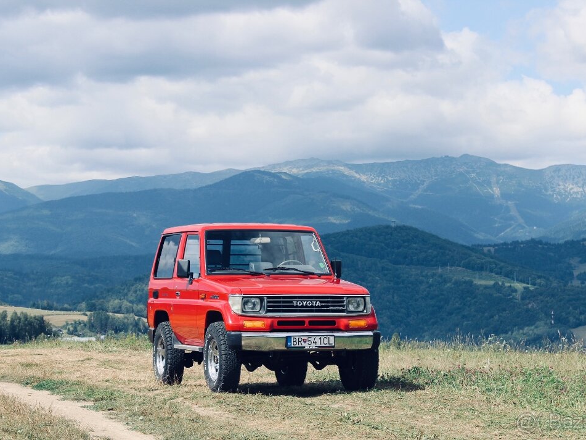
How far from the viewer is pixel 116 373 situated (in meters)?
16.0

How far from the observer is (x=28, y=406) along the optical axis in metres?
10.9

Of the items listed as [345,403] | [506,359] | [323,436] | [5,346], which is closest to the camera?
[323,436]

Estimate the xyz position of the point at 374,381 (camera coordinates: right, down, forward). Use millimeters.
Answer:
(1195, 2375, 12494)

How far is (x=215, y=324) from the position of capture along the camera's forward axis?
1222 centimetres

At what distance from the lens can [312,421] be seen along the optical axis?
9.87 m

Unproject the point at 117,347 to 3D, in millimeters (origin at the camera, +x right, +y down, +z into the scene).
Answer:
(-4640, 3372, 22247)

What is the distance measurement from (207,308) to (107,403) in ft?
6.71

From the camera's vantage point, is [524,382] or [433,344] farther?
[433,344]

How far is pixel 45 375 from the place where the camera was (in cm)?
1550

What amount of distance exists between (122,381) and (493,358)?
6994 mm

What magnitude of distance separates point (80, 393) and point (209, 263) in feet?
8.93

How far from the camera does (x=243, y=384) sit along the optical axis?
14.0m

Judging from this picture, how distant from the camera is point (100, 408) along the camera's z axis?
1108cm

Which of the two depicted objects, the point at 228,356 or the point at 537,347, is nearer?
the point at 228,356

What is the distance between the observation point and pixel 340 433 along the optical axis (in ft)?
30.0

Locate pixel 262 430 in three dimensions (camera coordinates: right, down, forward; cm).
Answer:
(-34, 233, 938)

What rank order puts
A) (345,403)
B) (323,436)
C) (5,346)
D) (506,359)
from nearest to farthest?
(323,436) < (345,403) < (506,359) < (5,346)

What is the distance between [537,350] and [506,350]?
2.52 ft

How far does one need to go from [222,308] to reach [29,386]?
4119mm

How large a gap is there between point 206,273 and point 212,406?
2.44m

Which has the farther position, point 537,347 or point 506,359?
point 537,347

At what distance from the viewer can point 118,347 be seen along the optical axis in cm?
2226
